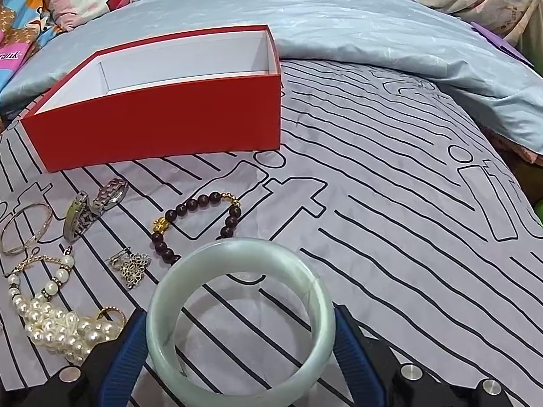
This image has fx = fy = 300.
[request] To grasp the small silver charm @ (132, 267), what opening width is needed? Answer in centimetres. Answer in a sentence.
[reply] The span of the small silver charm @ (132, 267) from edge to edge is 2.1 centimetres.
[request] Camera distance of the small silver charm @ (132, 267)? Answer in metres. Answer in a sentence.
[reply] Measured from the camera, the small silver charm @ (132, 267) is 0.179 metres away.
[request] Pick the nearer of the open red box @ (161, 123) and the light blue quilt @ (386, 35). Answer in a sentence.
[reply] When the open red box @ (161, 123) and the light blue quilt @ (386, 35) are compared by distance to the camera, the closer is the open red box.
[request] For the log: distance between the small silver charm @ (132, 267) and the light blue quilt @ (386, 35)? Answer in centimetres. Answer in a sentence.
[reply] The vector from the small silver charm @ (132, 267) to the light blue quilt @ (386, 35) has a length of 50.2 centimetres.
